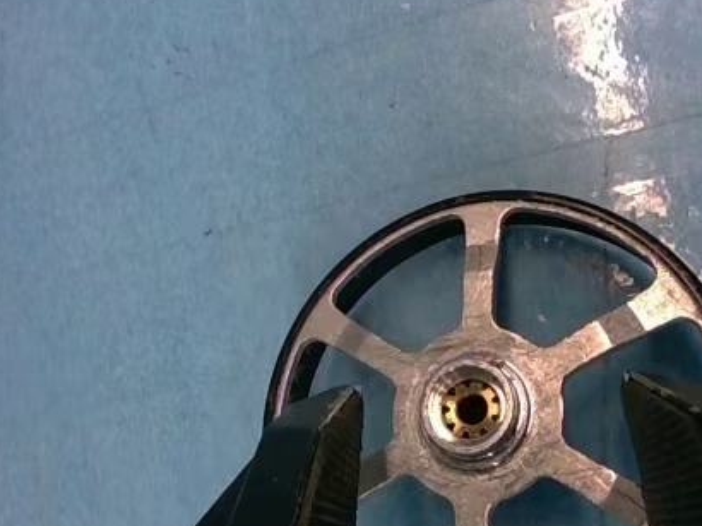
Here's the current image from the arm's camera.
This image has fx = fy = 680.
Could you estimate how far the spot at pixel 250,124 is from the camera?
~16.8 cm

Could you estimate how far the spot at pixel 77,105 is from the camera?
~19.0 cm

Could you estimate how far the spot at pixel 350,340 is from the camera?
~13.5 cm

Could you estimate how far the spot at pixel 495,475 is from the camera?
~11.3 cm

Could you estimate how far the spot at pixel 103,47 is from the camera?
~18.8 cm

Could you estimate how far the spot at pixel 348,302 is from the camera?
~14.2 cm

